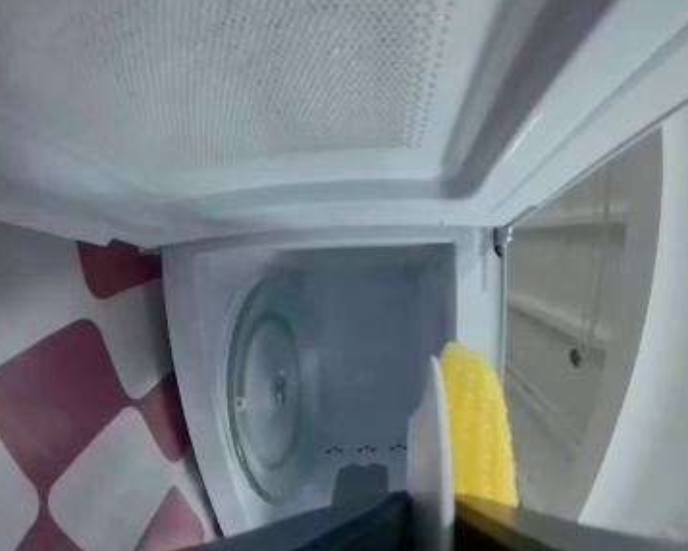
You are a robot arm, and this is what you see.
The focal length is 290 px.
The plate at x=430, y=474 is at a depth of 7.8 centimetres.
Of the corn at x=480, y=420 and the spot at pixel x=502, y=544, the one nearer the lens is the spot at pixel x=502, y=544.
The depth of the spot at pixel x=494, y=322 is 17.7 centimetres.
Between the spot at pixel x=168, y=453 and the spot at pixel x=160, y=517, the lens is nearest to the spot at pixel x=160, y=517.
Seen from the camera, the spot at pixel x=239, y=415 lies at a depth of 22.2 centimetres.
From the viewpoint of this photo, the spot at pixel x=263, y=112 is 8.6 centimetres away.
